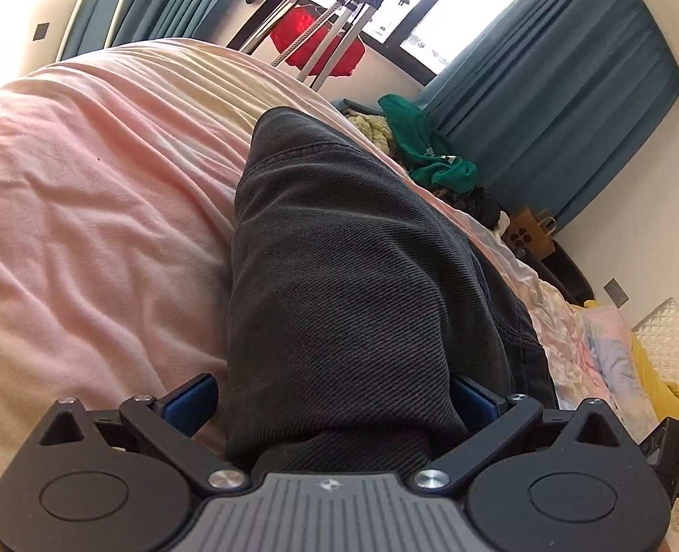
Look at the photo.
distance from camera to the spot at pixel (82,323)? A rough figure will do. 13 cm
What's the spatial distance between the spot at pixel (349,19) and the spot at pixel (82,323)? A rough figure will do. 131 cm
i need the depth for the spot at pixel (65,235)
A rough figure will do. 14 cm
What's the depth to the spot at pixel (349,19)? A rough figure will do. 102 cm
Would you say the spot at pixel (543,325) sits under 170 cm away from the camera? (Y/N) Y
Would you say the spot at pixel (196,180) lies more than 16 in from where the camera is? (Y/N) N
